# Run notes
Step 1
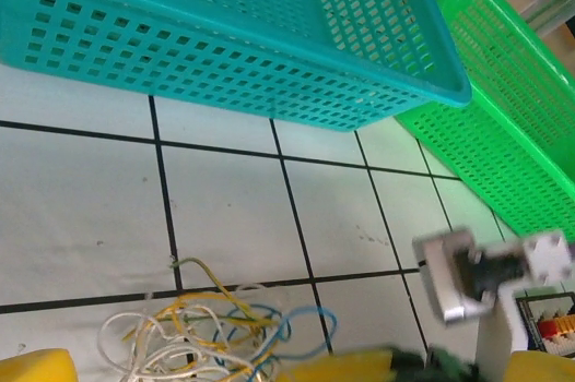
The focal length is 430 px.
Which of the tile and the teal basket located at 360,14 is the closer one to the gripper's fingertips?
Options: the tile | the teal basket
the tile
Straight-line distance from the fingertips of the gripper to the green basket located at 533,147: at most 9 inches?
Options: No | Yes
No
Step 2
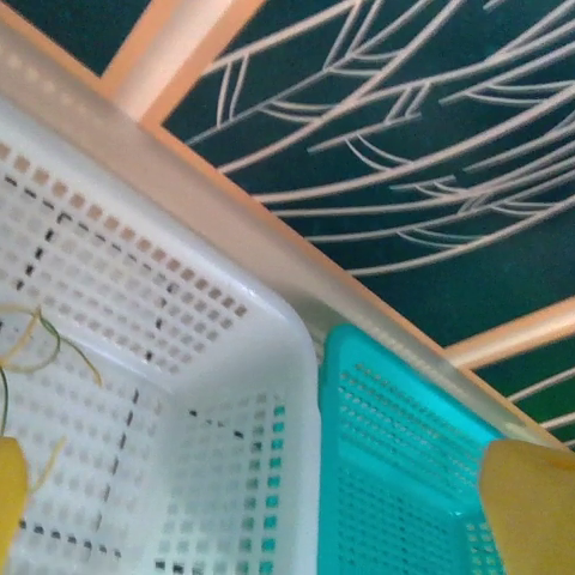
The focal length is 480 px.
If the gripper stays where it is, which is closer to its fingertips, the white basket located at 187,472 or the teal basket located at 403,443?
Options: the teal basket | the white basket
the white basket
